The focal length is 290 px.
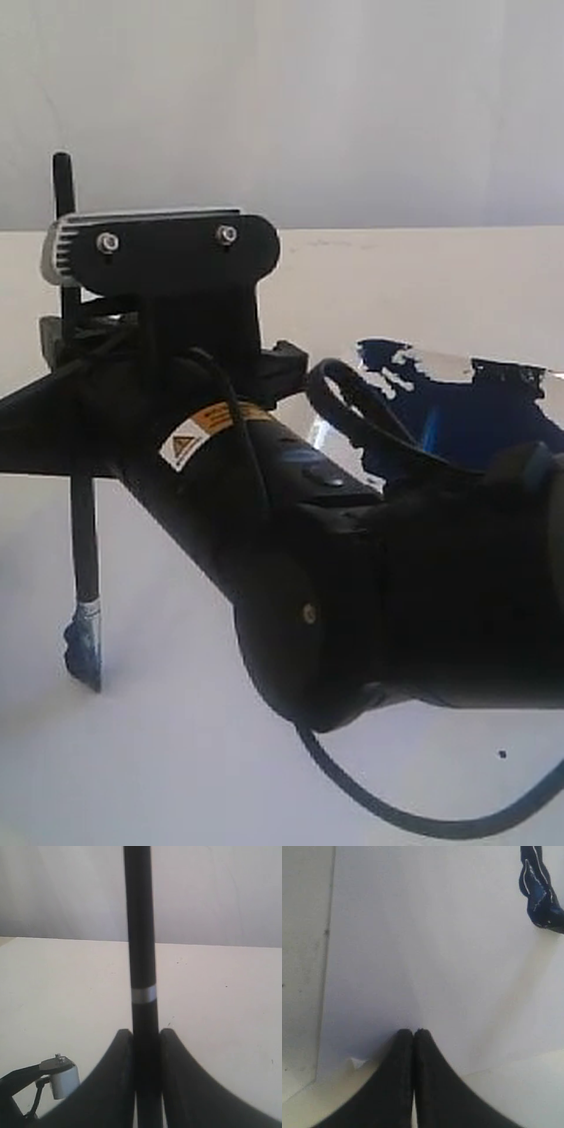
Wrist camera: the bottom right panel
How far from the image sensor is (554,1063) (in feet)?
0.69

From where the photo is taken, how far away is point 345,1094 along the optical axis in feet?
0.40

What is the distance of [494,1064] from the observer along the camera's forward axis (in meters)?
0.17

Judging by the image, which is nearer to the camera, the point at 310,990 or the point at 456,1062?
the point at 310,990

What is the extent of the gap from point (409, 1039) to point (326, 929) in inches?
1.94

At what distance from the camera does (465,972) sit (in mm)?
140

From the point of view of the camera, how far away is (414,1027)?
13.2 cm

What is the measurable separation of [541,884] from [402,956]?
0.09 m

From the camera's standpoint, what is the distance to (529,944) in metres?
0.16

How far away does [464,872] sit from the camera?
0.12 metres

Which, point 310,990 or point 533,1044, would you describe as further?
point 533,1044

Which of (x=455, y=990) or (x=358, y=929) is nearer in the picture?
(x=358, y=929)

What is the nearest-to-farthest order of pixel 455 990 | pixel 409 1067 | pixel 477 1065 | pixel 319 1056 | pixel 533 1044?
pixel 409 1067, pixel 319 1056, pixel 455 990, pixel 477 1065, pixel 533 1044

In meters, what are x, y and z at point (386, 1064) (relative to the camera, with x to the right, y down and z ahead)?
(-0.011, 0.023, 0.088)

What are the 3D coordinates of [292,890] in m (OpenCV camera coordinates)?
(-0.042, -0.031, 0.090)

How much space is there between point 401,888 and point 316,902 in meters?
0.03

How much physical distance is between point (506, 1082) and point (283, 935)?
15.3 centimetres

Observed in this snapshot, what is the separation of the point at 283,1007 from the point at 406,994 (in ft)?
0.16

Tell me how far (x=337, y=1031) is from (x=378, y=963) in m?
0.03

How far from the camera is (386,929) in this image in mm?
112

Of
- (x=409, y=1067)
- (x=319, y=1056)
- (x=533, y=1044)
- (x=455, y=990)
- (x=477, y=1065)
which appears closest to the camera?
(x=409, y=1067)

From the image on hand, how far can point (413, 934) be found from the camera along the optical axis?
0.12m

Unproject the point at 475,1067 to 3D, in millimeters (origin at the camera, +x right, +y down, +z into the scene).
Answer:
(29, 44, 163)
